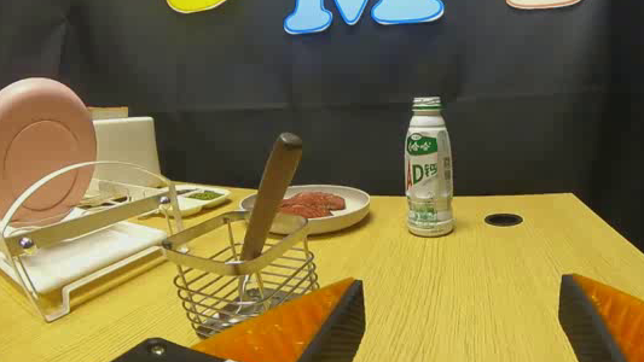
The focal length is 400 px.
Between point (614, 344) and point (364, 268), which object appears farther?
point (364, 268)

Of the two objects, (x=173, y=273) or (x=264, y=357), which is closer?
(x=264, y=357)

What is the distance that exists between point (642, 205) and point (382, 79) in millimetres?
624

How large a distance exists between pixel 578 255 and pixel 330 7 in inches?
28.00

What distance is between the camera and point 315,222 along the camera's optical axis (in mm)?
522

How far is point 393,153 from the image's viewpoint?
77.3cm

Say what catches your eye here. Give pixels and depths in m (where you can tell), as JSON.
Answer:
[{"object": "pink plate", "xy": [33, 151]}, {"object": "white wire dish rack", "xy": [58, 239]}, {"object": "shallow dish", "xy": [312, 208], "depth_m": 0.598}, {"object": "white plastic bottle", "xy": [429, 168], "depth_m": 0.473}, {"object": "small wire basket", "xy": [247, 279]}]

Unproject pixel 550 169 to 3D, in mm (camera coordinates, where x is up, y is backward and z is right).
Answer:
(17, -670, 434)

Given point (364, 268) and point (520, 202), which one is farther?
point (520, 202)

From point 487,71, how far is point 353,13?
1.022ft

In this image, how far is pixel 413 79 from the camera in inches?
28.85

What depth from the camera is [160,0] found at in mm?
903

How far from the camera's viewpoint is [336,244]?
0.496 meters

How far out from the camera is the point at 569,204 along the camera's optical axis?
0.547m

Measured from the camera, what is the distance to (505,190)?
709 mm

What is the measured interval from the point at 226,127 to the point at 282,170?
737 mm

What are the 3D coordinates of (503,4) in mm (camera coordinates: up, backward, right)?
(399, -640, 335)

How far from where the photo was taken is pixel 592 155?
63.4cm
